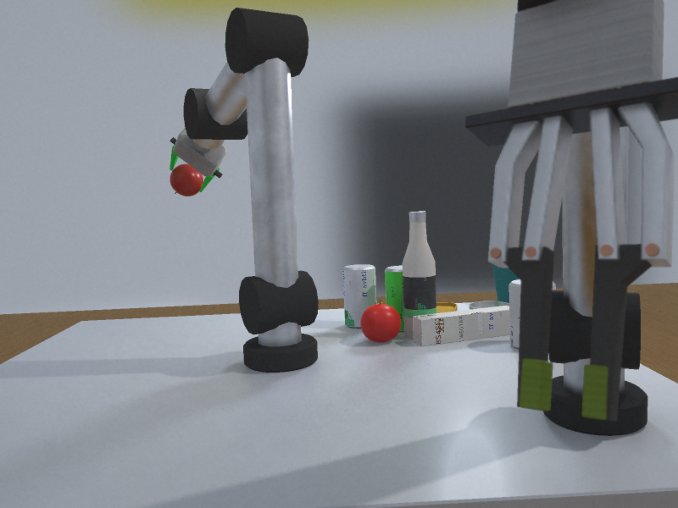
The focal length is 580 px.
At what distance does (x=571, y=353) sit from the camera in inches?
25.11

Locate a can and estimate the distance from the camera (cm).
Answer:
(358,292), 113.9 cm

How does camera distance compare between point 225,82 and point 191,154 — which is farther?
point 191,154

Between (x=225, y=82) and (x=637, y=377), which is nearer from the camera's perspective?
(x=637, y=377)

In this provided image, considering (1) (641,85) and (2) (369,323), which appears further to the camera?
(2) (369,323)

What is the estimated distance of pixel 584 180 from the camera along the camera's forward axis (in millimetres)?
589

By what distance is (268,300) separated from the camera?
878 millimetres

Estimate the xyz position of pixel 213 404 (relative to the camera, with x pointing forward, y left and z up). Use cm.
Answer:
(76.4, 16.5, -19.9)

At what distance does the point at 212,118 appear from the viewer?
40.83 inches

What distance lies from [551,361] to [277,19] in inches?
23.90

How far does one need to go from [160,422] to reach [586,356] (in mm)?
505

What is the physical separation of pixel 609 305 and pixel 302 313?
2.367ft

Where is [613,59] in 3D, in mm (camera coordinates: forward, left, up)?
(224, -107, 76)

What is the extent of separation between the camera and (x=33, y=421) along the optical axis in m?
0.730

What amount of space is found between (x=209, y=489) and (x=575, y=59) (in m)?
0.480

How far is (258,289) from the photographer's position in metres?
0.880

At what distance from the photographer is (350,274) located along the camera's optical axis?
1140 mm

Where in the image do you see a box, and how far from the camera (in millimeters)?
(461, 325), 1021 millimeters

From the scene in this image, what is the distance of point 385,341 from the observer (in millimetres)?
1029

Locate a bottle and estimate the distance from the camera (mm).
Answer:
[418,274], 1031 mm
